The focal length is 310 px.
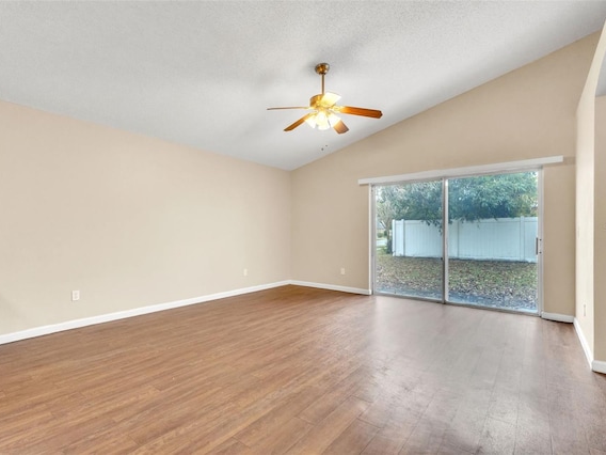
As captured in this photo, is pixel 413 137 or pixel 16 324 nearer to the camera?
pixel 16 324

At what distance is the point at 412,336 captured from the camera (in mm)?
3501

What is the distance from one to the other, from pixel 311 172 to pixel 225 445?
17.9ft

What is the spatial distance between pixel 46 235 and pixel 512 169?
239 inches

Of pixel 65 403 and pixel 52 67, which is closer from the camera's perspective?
pixel 65 403

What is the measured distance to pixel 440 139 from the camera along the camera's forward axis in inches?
199

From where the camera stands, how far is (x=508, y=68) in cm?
440

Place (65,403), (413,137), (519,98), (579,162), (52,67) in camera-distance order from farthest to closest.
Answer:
(413,137) > (519,98) > (579,162) > (52,67) > (65,403)

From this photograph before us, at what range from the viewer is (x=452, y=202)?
16.6 ft

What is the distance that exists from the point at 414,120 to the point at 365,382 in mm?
4363

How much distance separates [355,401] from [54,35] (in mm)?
3689

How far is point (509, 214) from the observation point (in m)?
4.59

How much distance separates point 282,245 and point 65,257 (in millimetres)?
3845

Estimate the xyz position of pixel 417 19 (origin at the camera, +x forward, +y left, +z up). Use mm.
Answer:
(3101, -1126, 2040)

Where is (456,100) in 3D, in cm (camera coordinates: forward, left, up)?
(492, -238, 197)

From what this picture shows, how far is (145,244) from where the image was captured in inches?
177

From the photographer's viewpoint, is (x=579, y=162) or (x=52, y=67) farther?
(x=579, y=162)

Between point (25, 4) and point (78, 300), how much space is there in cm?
307

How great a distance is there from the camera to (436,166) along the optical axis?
5.07 meters

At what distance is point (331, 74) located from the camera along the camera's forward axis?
12.2 feet

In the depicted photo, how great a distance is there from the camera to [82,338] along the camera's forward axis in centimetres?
347

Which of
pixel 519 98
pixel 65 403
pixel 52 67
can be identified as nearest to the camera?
pixel 65 403

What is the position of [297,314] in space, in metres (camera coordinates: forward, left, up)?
(4.45, 0.09, -1.23)
